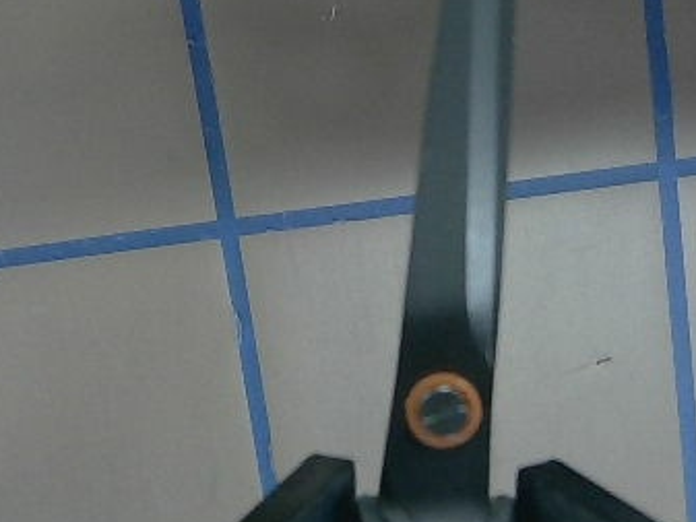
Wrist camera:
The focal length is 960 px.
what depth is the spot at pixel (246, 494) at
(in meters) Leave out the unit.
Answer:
0.534
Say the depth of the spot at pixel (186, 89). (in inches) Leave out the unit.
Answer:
19.6
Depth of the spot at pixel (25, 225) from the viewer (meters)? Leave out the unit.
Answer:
0.508
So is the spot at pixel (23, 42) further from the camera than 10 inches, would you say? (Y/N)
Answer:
Y
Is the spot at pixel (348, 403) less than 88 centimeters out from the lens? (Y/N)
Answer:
Y
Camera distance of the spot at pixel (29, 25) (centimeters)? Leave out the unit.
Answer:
49.1
